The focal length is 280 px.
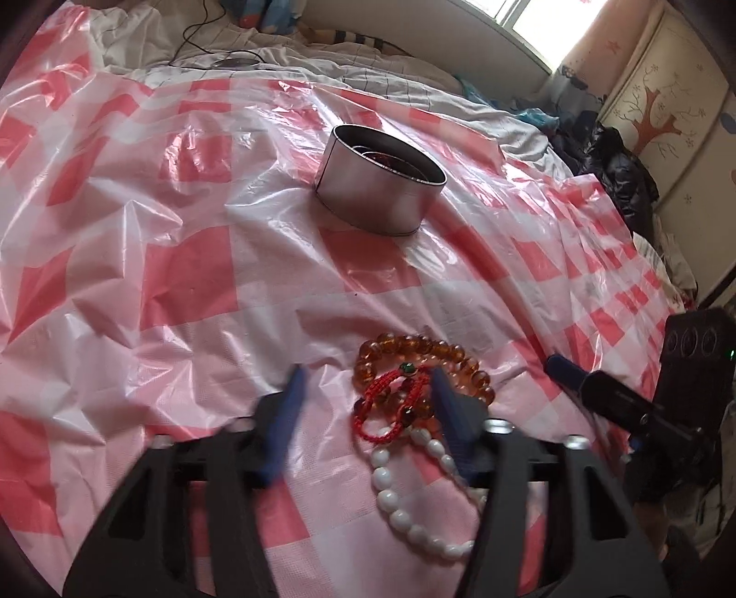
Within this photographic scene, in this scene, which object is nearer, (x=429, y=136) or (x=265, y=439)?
(x=265, y=439)

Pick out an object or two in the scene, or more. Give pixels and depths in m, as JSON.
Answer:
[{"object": "checked plastic sheet", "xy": [183, 276], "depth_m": 0.132}]

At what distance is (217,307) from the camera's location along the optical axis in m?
0.129

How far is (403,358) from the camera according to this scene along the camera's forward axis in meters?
0.148

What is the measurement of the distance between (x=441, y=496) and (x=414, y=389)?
0.054 m

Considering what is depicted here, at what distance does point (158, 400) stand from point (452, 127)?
552 mm

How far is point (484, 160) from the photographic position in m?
0.457

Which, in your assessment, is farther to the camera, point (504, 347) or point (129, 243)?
point (504, 347)

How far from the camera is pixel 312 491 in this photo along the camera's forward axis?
90 millimetres

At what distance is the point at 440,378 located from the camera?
108 millimetres

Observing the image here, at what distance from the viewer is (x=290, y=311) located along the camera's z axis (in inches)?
5.55

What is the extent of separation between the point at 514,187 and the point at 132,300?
52.8cm

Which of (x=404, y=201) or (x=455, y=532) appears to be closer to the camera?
(x=455, y=532)

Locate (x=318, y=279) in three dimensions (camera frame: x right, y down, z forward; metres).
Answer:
(-0.026, -0.012, 0.157)

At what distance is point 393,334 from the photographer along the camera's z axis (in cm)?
15.5

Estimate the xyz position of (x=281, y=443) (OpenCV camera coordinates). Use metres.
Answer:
(-0.025, 0.043, 0.075)

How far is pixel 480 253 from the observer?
0.232 m

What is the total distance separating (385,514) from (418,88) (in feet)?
2.814
